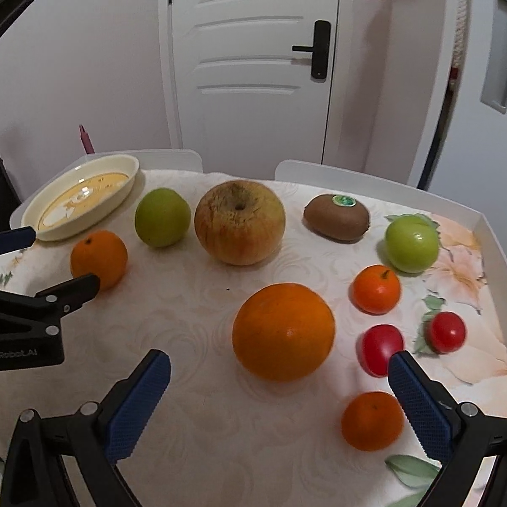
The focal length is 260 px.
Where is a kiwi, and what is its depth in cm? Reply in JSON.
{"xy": [337, 218], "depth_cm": 22.5}
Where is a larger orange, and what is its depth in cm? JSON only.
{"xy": [282, 330], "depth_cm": 12.5}
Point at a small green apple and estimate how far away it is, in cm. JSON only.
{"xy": [411, 244], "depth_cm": 19.5}
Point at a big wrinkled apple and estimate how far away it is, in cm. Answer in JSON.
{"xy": [239, 222], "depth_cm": 17.7}
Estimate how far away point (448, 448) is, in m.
0.052
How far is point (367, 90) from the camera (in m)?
0.784
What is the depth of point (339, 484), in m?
0.111
